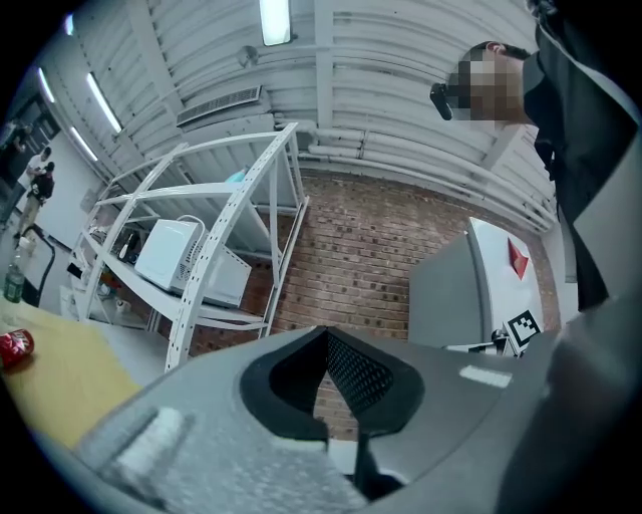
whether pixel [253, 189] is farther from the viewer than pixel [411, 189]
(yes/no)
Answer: no
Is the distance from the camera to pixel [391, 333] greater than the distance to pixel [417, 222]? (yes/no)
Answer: no
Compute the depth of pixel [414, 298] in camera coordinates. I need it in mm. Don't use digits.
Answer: seven hundred eighty-three millimetres
